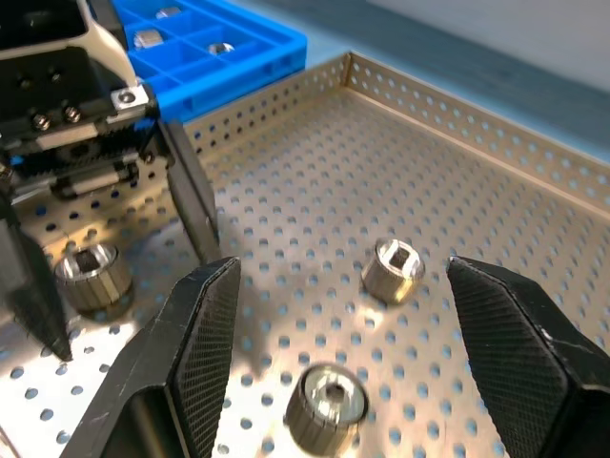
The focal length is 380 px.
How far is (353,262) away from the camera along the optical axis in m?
0.261

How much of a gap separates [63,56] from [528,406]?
0.177 metres

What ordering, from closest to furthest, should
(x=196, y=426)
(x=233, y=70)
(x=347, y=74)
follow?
(x=196, y=426)
(x=233, y=70)
(x=347, y=74)

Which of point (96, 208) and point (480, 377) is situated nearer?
point (480, 377)

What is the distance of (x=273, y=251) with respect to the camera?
259mm

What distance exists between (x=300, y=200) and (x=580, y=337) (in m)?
0.240

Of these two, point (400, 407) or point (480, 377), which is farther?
point (400, 407)

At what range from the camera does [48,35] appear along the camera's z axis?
5.20 inches

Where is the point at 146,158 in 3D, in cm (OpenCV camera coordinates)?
(-7.4, -3.5, 18.1)

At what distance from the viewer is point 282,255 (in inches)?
10.19

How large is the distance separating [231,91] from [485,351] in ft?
0.969

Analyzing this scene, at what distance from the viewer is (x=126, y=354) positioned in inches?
2.52

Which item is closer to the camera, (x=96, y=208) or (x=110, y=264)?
(x=110, y=264)

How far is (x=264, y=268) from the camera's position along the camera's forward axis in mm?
250

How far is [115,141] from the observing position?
0.554 feet

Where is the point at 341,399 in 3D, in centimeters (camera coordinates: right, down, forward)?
(2.0, 8.1, 17.9)

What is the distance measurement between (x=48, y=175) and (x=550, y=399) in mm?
184

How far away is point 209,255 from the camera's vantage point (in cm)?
15.3

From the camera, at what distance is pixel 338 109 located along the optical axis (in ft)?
1.306

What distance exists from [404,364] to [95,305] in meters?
0.180

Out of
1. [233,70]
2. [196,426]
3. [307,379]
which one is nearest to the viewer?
[196,426]

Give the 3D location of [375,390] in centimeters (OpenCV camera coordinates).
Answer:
(4.2, 8.8, 20.6)
